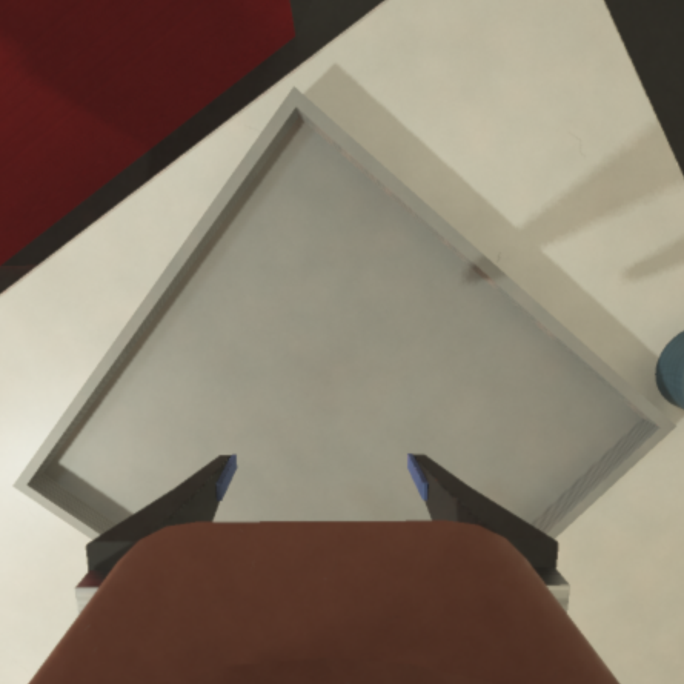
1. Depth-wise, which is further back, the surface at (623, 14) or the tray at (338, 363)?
The farther one is the surface at (623, 14).
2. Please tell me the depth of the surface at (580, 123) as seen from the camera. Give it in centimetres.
Somewhere near 22.9 cm.
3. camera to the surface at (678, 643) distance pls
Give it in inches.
Close to 11.3 in.
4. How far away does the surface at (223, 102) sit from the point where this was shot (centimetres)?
I'd say 94.2 cm.
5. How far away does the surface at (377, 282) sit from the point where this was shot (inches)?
Estimated at 9.3 in.
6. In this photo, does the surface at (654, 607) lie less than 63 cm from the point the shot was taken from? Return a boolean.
true
